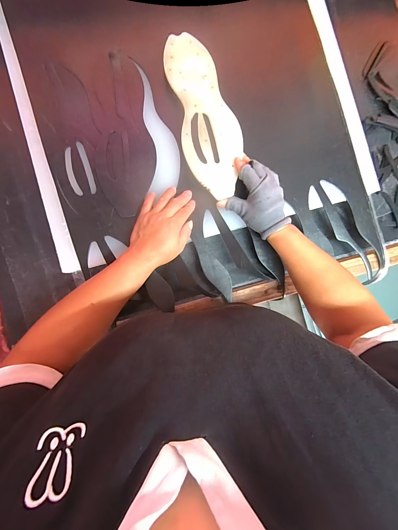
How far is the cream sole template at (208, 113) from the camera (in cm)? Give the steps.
Opposite edges: (185, 32), (223, 200)
True span ≈ 28.8 cm
Span in pixels = √((223 − 185)² + (200 − 32)²) = 172 px
Focal length ≈ 240 px
Depth = focal length × true span / span in pixels = 240 × 28.8 / 172 = 40.2 cm
